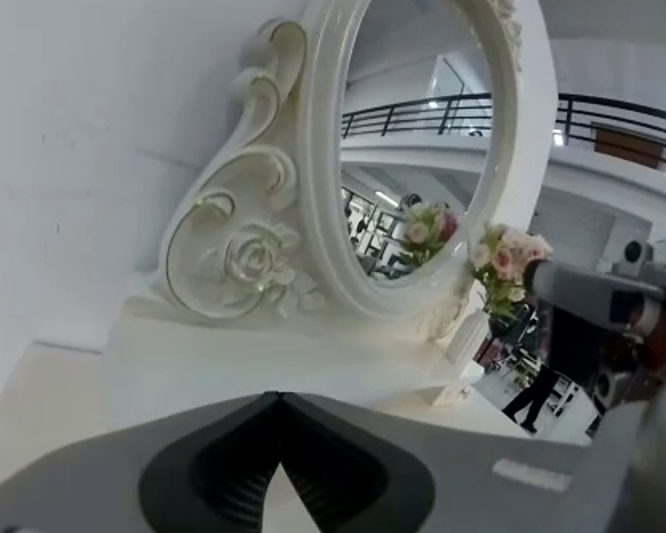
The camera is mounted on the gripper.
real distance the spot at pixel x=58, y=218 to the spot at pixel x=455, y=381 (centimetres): 67.9
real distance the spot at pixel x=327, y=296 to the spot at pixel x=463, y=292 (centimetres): 37.8
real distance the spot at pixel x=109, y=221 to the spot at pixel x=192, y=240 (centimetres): 10.0
